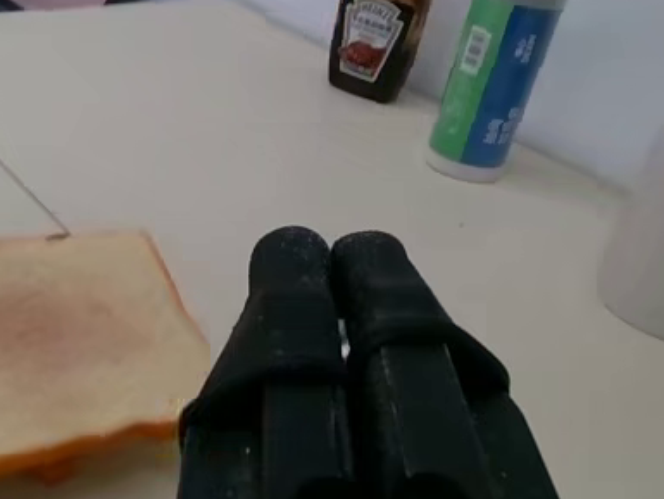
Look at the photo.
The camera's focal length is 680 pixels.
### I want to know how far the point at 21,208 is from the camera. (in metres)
Close to 0.371 metres.

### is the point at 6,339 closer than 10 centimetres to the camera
no

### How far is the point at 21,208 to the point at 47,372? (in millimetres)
It comes to 172 millimetres.

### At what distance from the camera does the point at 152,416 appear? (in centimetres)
It's about 23.6 centimetres away.

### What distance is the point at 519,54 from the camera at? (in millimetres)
The point at 519,54 sits about 468 millimetres away.

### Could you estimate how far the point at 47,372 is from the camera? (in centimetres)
23.3 centimetres.

